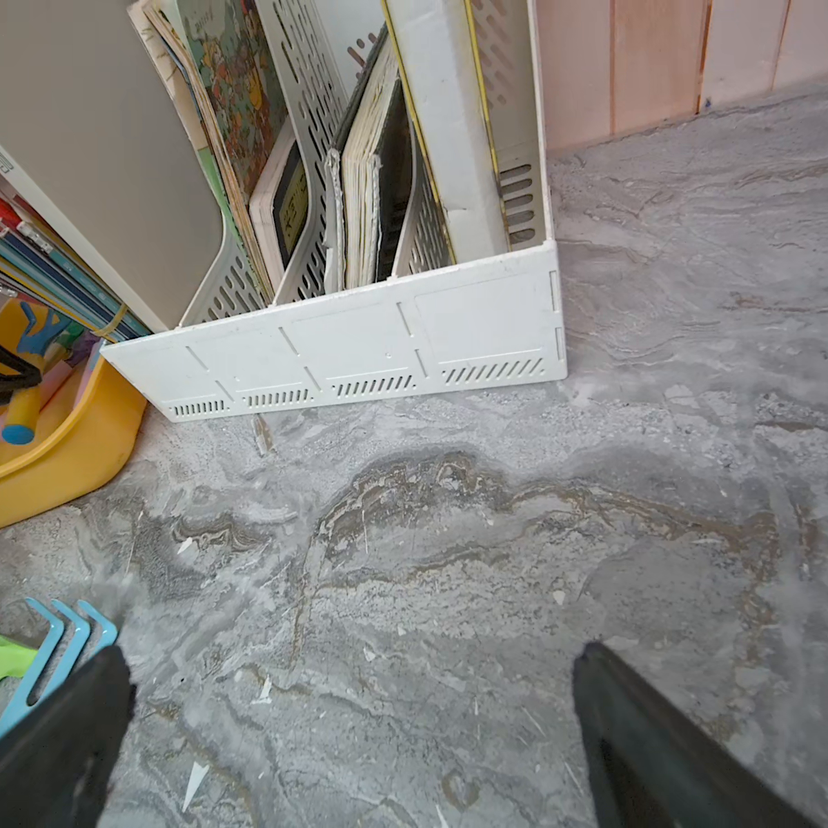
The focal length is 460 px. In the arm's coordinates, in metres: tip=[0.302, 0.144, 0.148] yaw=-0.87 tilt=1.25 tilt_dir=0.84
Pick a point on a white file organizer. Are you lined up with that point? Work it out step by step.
White file organizer: pixel (366, 359)
Where the gripper would land if it went straight down: (498, 776)
Offset right in the picture: about -0.036 m
Offset up in the picture: about 0.206 m
Picture right, in the arm's axes = (cos(yaw), sin(yaw)) = (cos(-0.87), sin(-0.87)) = (0.645, -0.764)
Picture up, in the arm's axes = (-sin(yaw), cos(yaw)) = (0.764, 0.645)
Move = offset right * picture right + offset up * picture up = -0.036 * (0.645, -0.764) + 0.206 * (0.764, 0.645) = (0.134, 0.160) m
New position = tip + move = (0.302, 0.144) + (0.134, 0.160) = (0.436, 0.304) m
Distance to move = sqrt(0.134^2 + 0.160^2) = 0.209 m
Lined up (within 0.02 m)? 0.209 >= 0.02, so no
